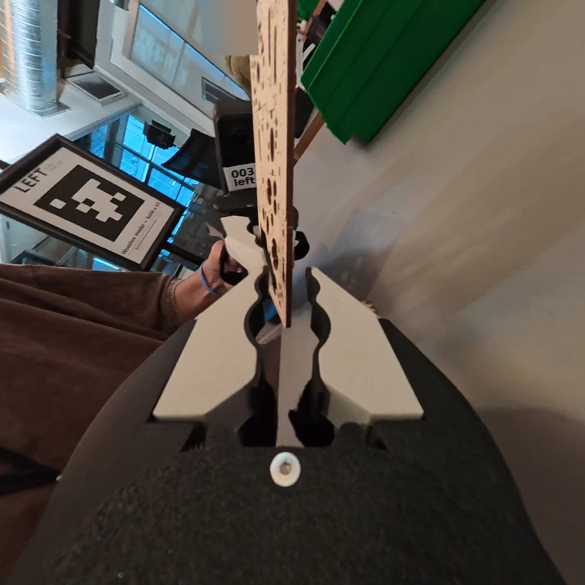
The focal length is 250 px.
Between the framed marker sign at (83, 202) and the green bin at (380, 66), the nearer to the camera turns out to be the green bin.
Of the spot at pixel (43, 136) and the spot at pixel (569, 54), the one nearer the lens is the spot at pixel (569, 54).
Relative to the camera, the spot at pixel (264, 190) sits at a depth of 17.3 cm.
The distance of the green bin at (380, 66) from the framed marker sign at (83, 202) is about 63.1 cm.
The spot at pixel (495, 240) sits 14.5 cm from the camera.
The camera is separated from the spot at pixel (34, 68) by 248.8 cm.
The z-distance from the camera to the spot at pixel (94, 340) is 32.9 cm.
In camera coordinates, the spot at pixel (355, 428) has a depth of 5.9 cm.
